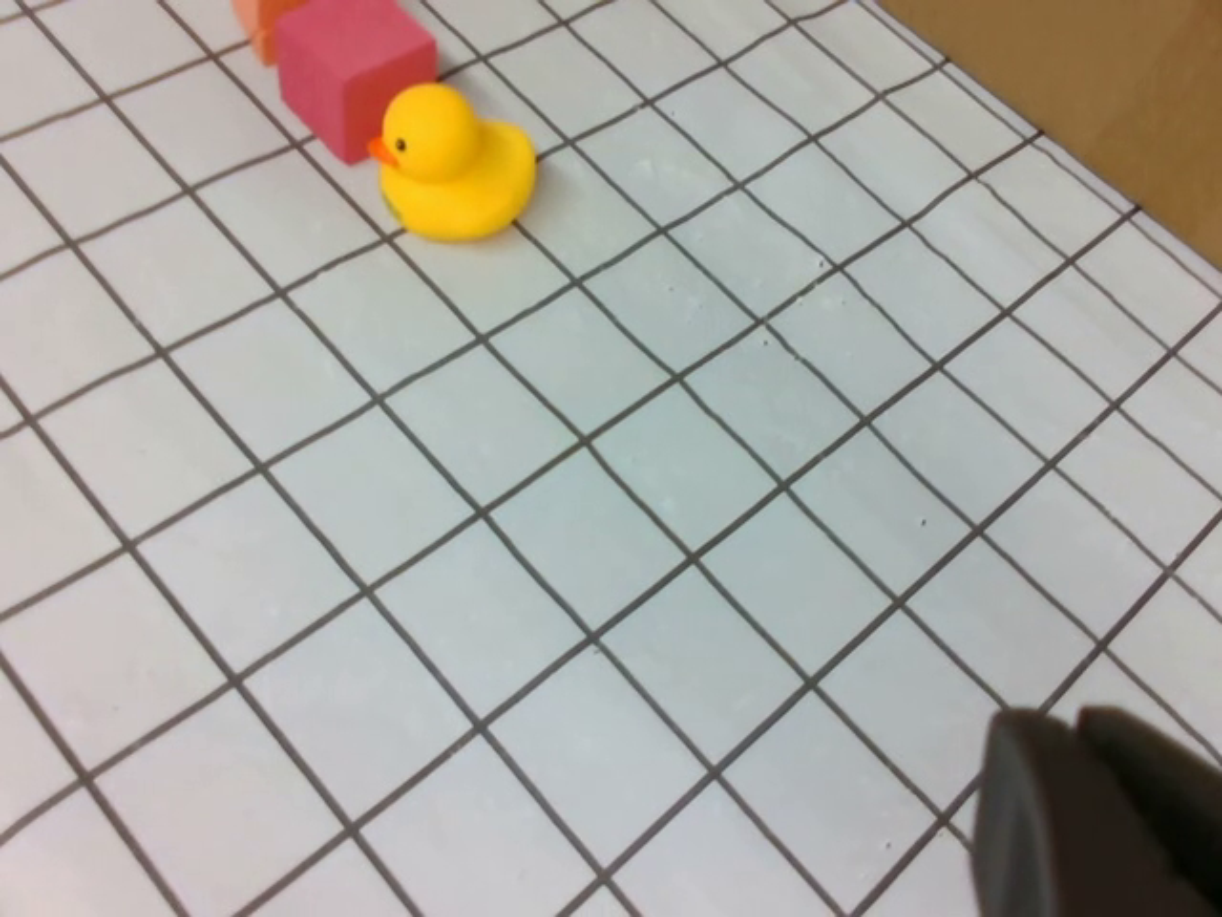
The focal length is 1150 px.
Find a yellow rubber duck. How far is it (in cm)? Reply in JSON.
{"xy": [455, 170], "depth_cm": 36.0}
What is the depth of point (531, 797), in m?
0.29
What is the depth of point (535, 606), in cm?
32.0
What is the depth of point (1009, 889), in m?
0.11
